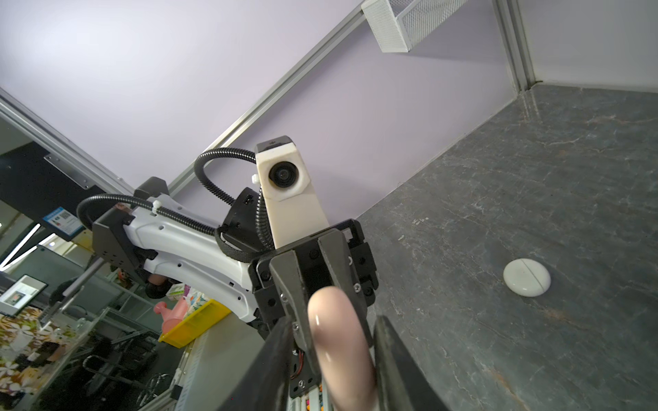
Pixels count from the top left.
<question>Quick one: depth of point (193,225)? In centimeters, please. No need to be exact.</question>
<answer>approx. 33 cm</answer>
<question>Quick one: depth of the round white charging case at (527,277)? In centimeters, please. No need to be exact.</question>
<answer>approx. 31 cm</answer>
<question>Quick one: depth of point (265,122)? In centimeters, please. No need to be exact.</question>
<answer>approx. 60 cm</answer>
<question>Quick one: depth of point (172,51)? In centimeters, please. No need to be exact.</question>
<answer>approx. 51 cm</answer>
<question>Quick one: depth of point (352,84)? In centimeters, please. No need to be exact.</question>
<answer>approx. 58 cm</answer>
